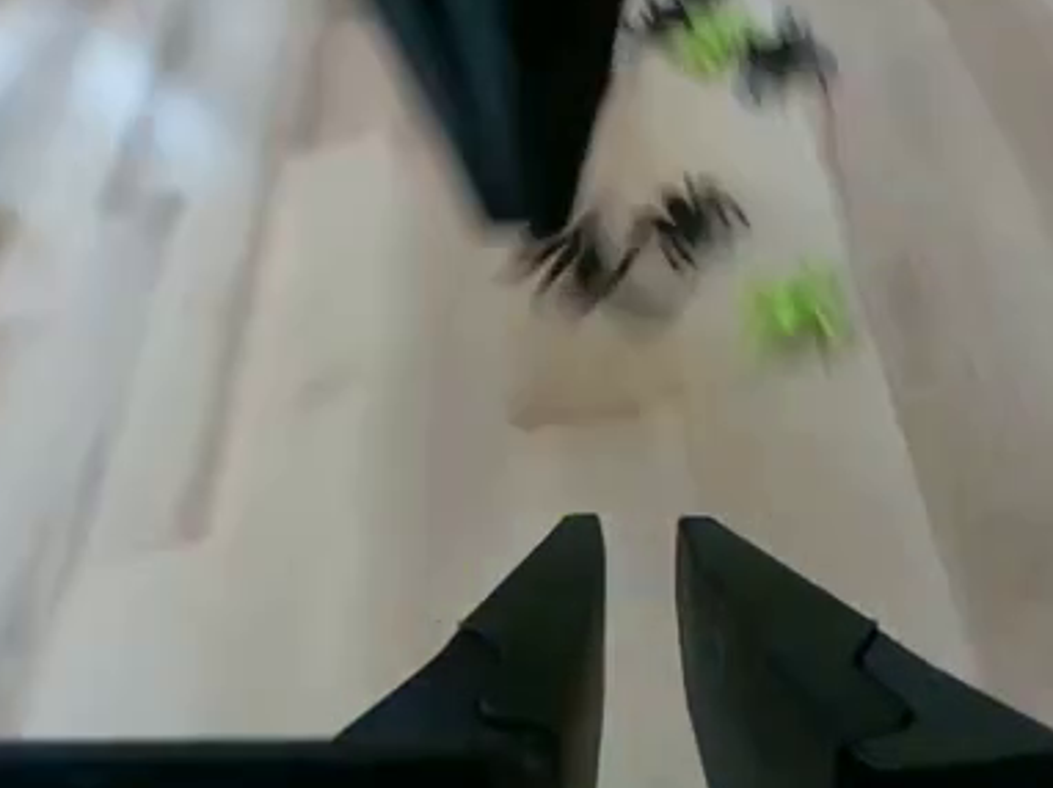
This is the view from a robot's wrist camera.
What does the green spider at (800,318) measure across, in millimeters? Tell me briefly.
For the green spider at (800,318), the width is 24 millimeters.
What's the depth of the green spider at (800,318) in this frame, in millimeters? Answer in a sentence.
Seen from the camera, the green spider at (800,318) lies at a depth of 210 millimeters.
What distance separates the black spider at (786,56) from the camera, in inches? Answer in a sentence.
Relative to the camera, the black spider at (786,56) sits at a depth of 10.4 inches.
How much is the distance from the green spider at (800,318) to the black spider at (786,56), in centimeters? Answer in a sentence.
The distance of the green spider at (800,318) from the black spider at (786,56) is about 10.0 centimeters.
